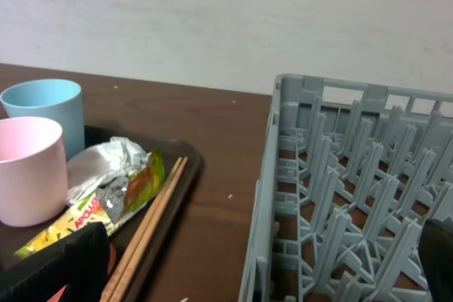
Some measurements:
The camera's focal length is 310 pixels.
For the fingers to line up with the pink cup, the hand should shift 19 centimetres left.
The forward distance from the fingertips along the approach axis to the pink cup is 13 centimetres.
